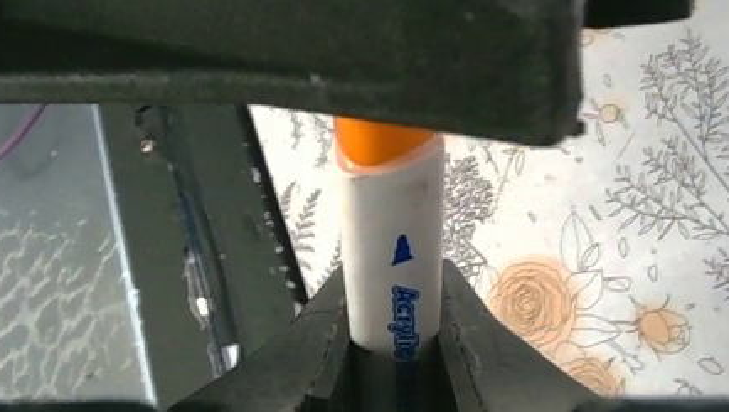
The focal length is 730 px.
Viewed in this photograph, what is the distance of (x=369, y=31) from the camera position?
0.05 metres

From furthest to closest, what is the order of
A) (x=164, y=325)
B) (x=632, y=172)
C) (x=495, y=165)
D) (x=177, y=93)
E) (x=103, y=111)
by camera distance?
(x=103, y=111) > (x=164, y=325) > (x=495, y=165) > (x=632, y=172) > (x=177, y=93)

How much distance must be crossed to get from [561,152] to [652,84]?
0.152 feet

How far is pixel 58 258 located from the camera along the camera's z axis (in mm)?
539

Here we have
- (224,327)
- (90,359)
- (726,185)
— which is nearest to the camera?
(726,185)

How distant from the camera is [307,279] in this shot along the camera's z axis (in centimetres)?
38.7

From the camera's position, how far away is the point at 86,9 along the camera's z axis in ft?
0.24

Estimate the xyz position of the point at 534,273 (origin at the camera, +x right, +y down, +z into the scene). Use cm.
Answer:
(7.2, 2.9, 30.7)

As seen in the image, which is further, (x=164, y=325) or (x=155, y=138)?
(x=155, y=138)

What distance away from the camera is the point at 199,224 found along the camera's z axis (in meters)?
0.45

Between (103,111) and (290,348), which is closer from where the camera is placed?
(290,348)

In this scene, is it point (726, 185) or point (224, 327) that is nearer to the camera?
point (726, 185)

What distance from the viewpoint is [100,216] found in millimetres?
514

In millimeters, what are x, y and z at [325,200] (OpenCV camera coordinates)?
(-20, -3, 390)

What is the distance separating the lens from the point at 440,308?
0.359 ft

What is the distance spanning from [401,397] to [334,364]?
0.94 inches

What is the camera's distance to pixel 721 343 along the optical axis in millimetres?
257

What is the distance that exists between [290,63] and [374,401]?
67mm

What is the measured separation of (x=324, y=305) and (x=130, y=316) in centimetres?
38.4

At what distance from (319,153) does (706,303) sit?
0.702ft

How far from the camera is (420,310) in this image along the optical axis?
0.344ft

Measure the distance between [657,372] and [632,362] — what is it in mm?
10

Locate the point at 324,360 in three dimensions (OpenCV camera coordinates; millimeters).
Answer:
(-5, 20, 93)
